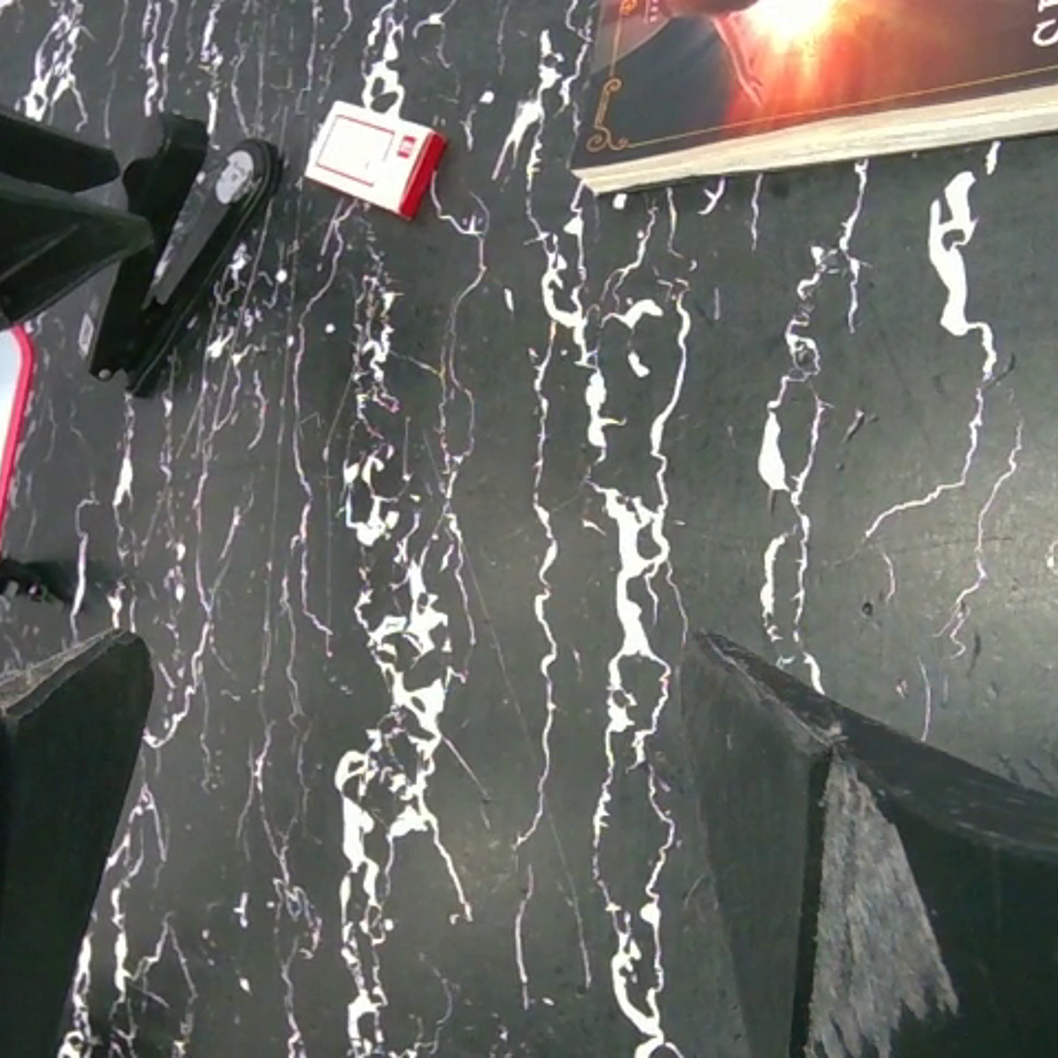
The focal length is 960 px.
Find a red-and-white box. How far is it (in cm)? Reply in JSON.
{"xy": [375, 153], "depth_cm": 43.9}
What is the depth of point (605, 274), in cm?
37.5
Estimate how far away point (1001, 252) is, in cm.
29.3
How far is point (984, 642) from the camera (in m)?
0.287
